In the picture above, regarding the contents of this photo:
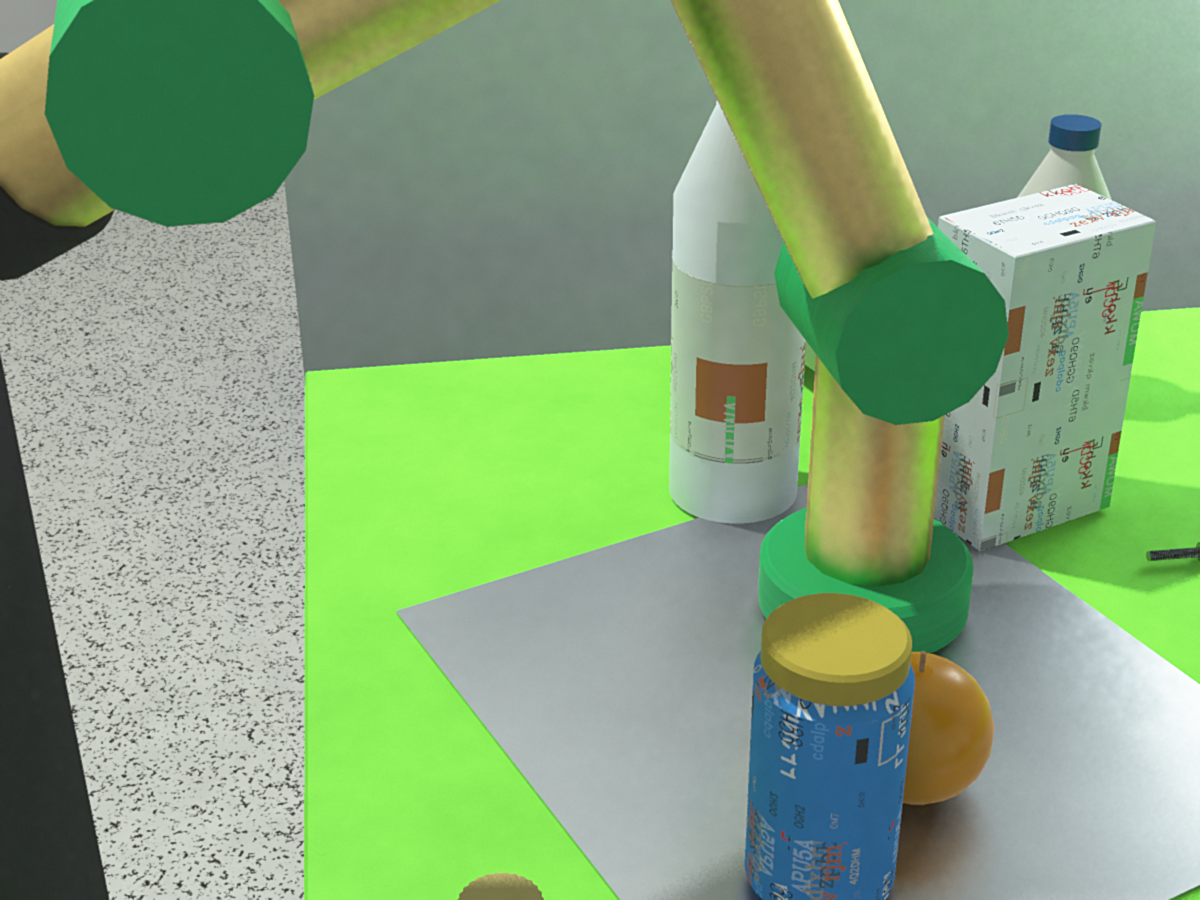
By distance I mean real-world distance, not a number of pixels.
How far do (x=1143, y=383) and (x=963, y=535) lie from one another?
0.247 metres

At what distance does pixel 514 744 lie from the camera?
0.838 metres

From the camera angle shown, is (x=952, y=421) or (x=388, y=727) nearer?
(x=388, y=727)

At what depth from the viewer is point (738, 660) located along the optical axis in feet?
2.933

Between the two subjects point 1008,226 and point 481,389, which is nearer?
point 1008,226

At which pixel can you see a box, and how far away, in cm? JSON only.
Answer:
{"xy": [1048, 365], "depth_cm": 93.8}

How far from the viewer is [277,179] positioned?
0.583 meters

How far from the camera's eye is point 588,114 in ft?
4.336

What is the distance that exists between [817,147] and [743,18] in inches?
2.70

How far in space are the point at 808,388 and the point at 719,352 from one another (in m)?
0.213

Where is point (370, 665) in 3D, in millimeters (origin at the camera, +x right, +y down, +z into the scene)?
(-118, 111, 896)

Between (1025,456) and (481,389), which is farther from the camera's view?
(481,389)

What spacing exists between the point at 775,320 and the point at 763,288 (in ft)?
0.072

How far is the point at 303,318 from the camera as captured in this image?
4.498 feet

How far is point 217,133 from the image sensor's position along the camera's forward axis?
0.571 m

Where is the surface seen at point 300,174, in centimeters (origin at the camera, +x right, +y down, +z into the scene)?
(-22.5, -20.7, 131.2)

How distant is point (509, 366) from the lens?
3.889ft

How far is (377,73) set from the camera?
128.3 cm

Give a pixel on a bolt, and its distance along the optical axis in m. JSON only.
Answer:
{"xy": [1174, 553], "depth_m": 0.968}
